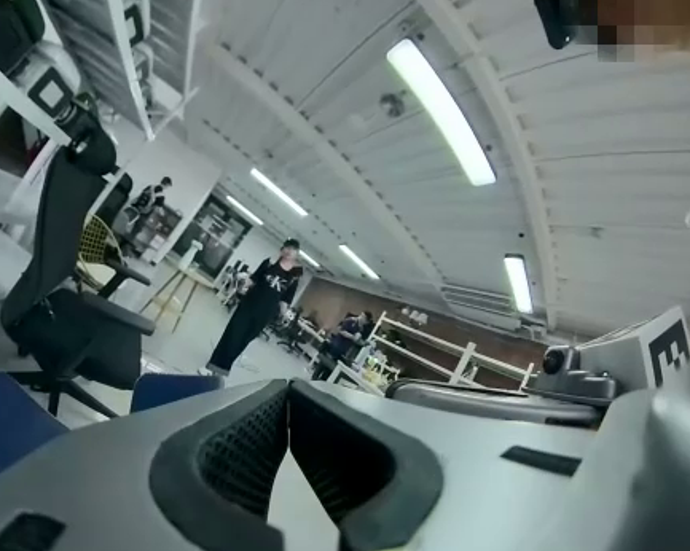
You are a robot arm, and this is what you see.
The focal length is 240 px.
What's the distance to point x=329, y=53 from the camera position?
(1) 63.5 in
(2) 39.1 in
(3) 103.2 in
1
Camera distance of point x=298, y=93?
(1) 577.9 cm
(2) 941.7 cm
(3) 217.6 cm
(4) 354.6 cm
3
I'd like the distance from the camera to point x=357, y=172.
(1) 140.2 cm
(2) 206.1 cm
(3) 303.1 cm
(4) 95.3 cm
3
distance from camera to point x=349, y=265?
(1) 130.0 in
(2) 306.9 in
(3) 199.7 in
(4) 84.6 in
3
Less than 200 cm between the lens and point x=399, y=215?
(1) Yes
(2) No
2
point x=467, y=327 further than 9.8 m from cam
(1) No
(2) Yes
1
